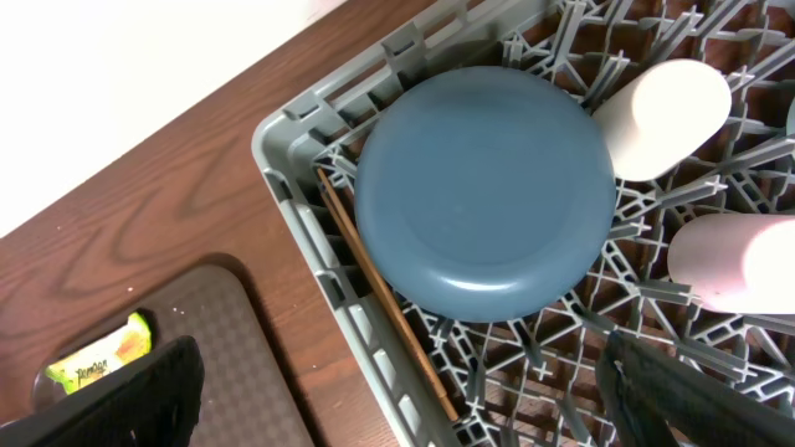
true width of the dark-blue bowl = 17.9 centimeters
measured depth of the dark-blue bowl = 27.1 centimeters
